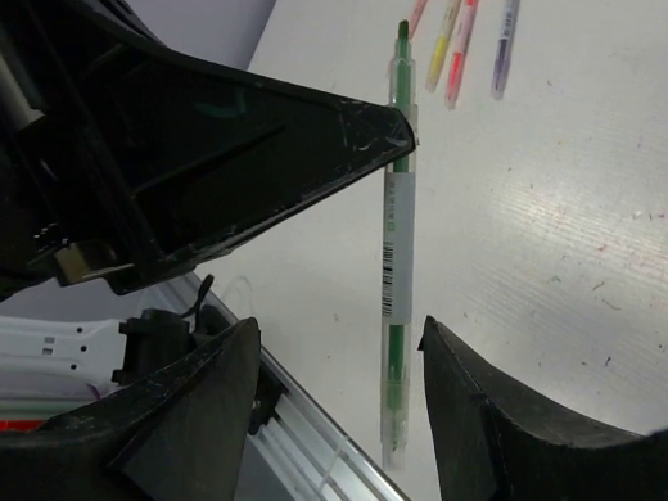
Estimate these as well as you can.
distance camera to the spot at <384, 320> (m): 0.164
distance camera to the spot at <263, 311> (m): 0.614
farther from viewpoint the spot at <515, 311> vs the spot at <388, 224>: spot at <515, 311>
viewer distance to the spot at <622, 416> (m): 0.313
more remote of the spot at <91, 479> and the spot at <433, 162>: spot at <433, 162>
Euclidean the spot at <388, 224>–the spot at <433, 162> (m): 0.334
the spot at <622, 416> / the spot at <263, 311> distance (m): 0.407
